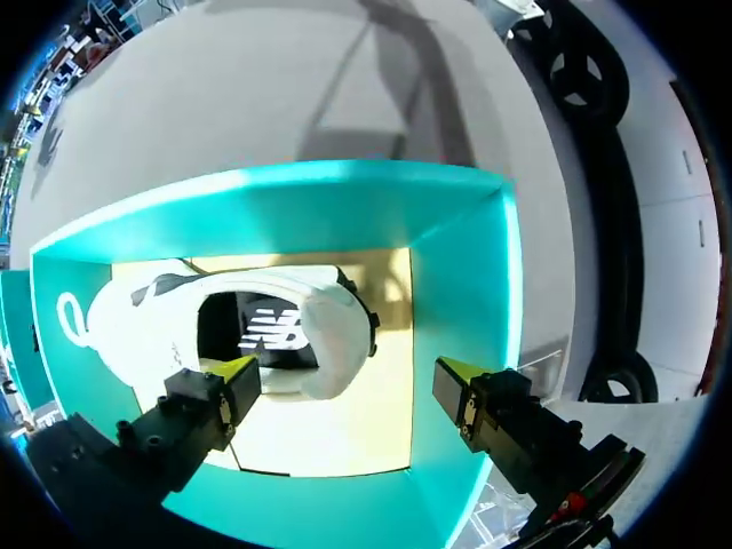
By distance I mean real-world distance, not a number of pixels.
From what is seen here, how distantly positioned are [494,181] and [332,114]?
20.1cm

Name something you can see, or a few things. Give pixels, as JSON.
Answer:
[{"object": "white sneaker", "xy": [332, 343]}]

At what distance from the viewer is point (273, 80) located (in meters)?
0.21

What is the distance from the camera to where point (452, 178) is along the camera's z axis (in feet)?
0.28

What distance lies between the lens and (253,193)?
0.275 feet

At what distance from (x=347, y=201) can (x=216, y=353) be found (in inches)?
5.67

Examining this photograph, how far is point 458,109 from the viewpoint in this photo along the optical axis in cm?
23.2

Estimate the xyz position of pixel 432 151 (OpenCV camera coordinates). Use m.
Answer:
(0.080, -0.131, 0.228)

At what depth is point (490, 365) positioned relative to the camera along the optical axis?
0.10 meters

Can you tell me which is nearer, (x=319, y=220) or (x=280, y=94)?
(x=319, y=220)

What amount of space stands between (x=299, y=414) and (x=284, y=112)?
31.8 cm

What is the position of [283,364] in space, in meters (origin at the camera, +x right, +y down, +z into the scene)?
(-0.054, 0.065, 0.161)

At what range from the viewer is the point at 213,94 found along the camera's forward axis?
19.8cm

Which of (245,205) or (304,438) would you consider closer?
(245,205)

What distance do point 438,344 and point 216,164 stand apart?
0.883ft

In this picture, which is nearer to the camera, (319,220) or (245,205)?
(245,205)

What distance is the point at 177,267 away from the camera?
19.1cm

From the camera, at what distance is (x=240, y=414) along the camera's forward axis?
0.08m
